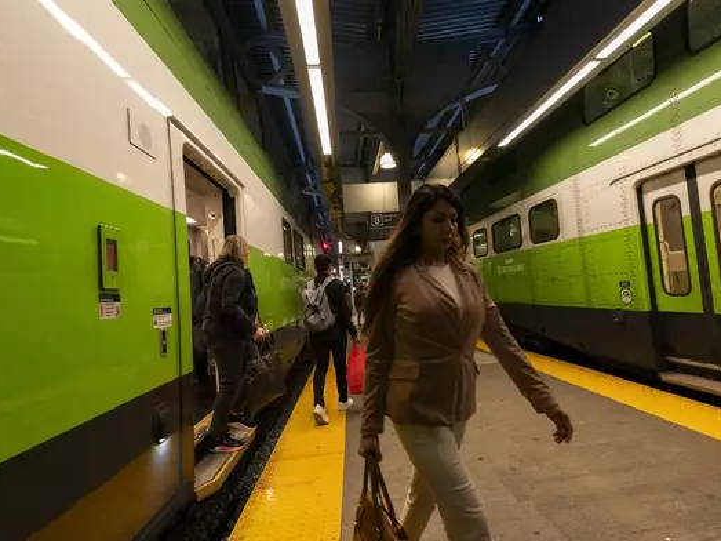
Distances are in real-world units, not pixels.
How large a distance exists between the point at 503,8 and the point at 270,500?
7.97 m

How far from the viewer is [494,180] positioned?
893 cm

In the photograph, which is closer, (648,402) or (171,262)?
(171,262)

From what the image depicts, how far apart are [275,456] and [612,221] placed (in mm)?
4249

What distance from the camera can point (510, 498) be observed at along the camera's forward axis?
2922mm

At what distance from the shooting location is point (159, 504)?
2438mm

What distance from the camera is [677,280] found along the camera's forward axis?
4721 mm

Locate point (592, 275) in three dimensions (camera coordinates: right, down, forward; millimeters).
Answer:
(2791, 58, 5820)

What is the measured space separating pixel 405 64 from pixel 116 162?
298 inches

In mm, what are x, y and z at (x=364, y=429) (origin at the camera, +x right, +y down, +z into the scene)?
(16, 575, 1770)

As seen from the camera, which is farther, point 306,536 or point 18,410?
point 306,536

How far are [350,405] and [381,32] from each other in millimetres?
6322

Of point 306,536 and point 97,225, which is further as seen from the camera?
point 306,536

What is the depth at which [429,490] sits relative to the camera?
1.85 m

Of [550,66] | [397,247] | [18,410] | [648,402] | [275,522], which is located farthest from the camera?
[550,66]

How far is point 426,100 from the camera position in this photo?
9686 mm

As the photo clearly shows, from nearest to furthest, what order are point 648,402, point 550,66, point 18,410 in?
point 18,410 < point 648,402 < point 550,66

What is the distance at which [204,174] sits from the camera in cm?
390

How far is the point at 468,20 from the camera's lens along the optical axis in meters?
8.20

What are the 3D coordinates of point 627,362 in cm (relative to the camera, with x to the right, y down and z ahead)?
(299, 102, 539)

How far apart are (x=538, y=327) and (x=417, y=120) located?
511cm

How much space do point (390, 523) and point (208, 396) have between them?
4.36 meters

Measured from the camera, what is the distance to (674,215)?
4.71m
